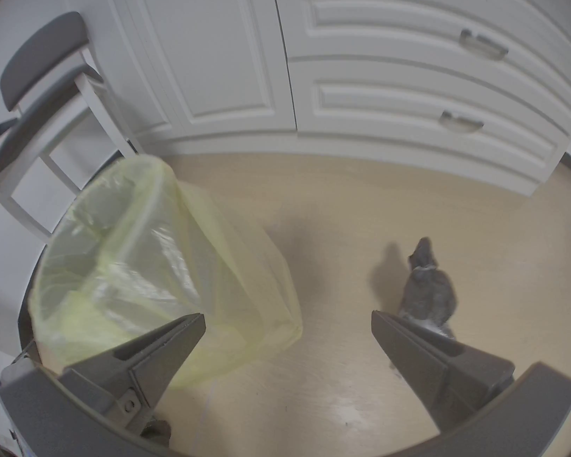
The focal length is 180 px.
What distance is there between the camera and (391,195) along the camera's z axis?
1.269 feet

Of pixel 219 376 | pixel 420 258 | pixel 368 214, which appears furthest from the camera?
pixel 368 214

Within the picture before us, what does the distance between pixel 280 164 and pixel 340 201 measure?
0.706ft

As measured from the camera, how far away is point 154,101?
1.461ft

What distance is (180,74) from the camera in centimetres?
36.1

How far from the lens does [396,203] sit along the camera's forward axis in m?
0.371

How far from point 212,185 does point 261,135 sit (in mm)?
207

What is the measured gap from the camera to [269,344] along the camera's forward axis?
10.15 inches

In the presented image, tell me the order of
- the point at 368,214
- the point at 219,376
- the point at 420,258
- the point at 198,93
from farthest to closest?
1. the point at 198,93
2. the point at 368,214
3. the point at 219,376
4. the point at 420,258

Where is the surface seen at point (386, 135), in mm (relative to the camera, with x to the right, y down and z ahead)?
(248, -225, 379)

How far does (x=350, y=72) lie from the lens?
0.286 metres

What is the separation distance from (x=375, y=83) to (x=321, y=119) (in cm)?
15.2

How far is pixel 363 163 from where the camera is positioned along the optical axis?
460 mm

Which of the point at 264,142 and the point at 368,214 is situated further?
the point at 264,142

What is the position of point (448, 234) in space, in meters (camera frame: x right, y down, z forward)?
(0.345, 0.015, 0.306)

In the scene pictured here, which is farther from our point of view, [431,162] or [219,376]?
[431,162]

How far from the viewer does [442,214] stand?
335 mm

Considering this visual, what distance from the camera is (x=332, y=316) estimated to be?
10.65 inches

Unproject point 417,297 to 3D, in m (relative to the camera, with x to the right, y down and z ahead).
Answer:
(0.143, 0.074, 0.163)

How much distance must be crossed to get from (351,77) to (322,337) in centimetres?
48.7

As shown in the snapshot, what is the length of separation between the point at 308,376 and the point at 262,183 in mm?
434

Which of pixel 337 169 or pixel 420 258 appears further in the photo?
pixel 337 169

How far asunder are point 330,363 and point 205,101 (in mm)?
667
